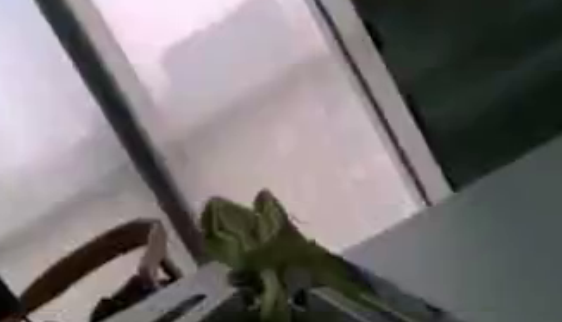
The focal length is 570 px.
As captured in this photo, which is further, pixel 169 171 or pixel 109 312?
pixel 169 171

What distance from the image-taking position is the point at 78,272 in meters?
1.79

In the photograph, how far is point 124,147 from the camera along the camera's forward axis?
5.881 feet

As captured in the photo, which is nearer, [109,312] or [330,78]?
[109,312]

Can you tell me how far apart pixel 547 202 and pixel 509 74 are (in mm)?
687

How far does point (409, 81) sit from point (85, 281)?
1.20 metres

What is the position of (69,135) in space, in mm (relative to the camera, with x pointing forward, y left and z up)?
(1809, 692, 84)

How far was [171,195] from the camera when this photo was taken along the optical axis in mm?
1817

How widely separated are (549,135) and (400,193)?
44.9 centimetres

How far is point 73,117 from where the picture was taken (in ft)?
5.88

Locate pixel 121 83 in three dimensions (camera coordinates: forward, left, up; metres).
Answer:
(1.753, 0.505, 0.244)

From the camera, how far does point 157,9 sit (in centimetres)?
168.6

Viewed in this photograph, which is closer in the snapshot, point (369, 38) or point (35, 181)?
point (369, 38)

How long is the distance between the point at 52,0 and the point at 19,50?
0.651ft

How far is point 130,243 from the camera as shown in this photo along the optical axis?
5.811ft

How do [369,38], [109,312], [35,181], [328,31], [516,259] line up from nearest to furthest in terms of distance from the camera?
[516,259] < [369,38] < [109,312] < [328,31] < [35,181]

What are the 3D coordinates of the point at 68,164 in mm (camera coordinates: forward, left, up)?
(1832, 706, -12)

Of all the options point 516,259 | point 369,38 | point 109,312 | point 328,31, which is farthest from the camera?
point 328,31

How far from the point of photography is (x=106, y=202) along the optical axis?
1.86m

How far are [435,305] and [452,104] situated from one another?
30.60 inches

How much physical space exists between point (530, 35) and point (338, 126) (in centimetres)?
60.3

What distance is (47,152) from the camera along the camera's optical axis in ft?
5.98

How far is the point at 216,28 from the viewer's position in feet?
5.55
